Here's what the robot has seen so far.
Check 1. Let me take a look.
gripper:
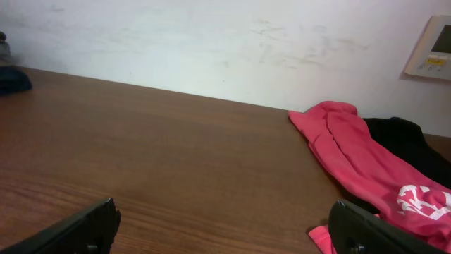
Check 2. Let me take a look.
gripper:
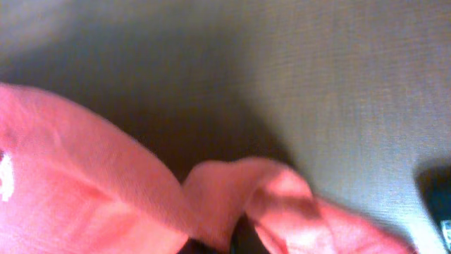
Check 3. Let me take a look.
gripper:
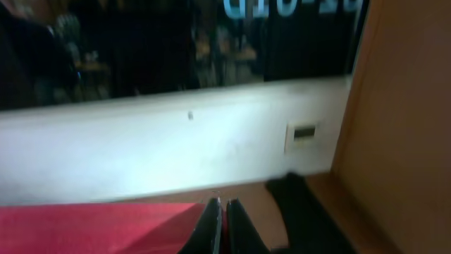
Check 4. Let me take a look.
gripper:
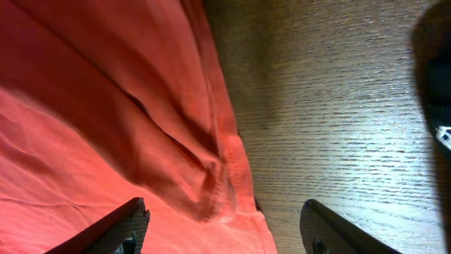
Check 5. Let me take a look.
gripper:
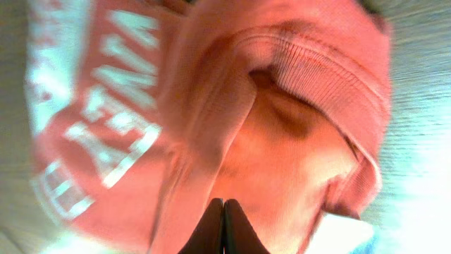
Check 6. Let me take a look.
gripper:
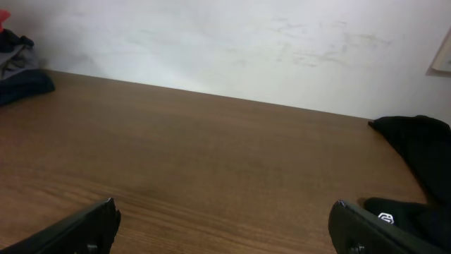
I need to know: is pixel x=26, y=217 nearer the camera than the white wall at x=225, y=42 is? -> yes
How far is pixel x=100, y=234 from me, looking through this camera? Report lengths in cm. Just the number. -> 8.3
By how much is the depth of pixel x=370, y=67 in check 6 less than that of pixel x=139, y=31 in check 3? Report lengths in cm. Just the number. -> 13.4
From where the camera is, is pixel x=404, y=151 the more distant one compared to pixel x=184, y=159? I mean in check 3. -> no
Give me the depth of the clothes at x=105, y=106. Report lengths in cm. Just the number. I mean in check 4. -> 13.1
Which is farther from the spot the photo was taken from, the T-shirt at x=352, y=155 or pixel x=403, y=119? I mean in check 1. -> pixel x=403, y=119
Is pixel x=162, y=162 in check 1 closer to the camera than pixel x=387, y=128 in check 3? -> yes
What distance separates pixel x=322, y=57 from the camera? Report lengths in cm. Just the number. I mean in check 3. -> 76.7
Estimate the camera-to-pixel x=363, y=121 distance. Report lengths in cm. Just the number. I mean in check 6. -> 56.6
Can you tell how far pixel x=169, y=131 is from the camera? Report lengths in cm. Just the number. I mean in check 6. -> 45.5
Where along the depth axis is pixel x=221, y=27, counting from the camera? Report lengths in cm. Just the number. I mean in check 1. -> 54.0
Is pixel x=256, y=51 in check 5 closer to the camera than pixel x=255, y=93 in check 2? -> yes
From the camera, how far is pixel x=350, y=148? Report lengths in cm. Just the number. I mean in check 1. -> 45.5
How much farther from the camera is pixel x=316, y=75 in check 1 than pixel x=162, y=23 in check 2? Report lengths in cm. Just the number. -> 33.0
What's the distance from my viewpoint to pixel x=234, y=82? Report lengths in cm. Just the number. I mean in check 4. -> 11.1
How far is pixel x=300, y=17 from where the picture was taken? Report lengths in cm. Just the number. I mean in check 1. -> 50.3
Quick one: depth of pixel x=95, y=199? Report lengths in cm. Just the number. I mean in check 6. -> 29.9
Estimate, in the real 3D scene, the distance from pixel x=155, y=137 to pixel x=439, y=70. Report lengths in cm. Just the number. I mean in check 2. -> 23.8
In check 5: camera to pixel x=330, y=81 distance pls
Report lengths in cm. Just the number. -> 12.0
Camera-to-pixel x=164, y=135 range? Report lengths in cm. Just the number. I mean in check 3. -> 77.3
